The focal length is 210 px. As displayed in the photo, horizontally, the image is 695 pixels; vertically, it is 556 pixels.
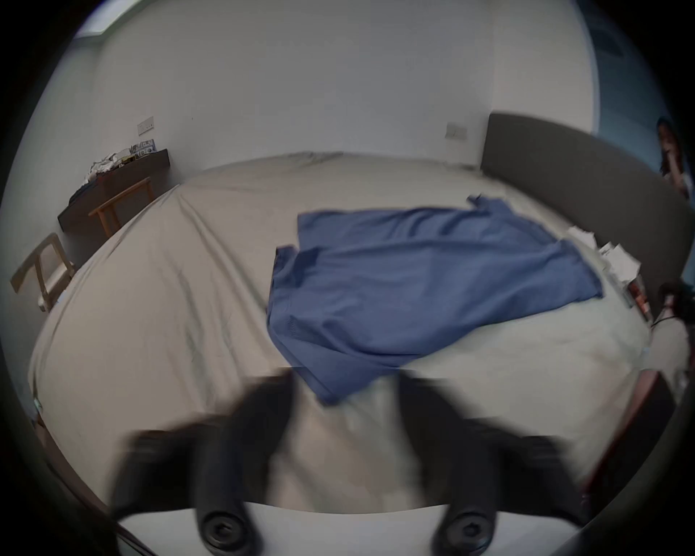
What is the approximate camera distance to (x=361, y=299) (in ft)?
0.584

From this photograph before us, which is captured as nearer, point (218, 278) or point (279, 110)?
point (218, 278)

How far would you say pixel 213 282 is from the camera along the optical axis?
8.24 inches

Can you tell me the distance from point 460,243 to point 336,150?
92.0cm

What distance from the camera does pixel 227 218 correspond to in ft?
1.091

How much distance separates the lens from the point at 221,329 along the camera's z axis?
0.164 m

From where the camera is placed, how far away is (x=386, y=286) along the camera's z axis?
18.7 cm

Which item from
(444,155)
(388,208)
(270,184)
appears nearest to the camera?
(388,208)

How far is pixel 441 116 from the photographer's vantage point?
0.965 meters

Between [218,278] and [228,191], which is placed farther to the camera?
[228,191]

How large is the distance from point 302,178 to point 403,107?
1012 mm

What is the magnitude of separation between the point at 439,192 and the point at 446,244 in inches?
9.47

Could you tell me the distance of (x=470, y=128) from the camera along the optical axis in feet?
3.305

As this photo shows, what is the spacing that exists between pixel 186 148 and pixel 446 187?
152.3 centimetres

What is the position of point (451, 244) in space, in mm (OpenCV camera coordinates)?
(125, -41, 227)

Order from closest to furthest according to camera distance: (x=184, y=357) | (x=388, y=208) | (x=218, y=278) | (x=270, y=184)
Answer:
(x=184, y=357)
(x=218, y=278)
(x=388, y=208)
(x=270, y=184)

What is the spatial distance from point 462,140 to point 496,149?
257mm

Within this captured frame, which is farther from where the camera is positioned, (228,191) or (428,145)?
(428,145)

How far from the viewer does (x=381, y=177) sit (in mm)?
462

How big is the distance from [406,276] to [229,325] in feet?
0.574

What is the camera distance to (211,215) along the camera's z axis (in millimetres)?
355

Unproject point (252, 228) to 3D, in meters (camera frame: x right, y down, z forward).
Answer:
(-0.149, -0.078, 0.295)

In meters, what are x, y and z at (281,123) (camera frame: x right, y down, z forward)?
(-0.391, -0.915, 0.949)
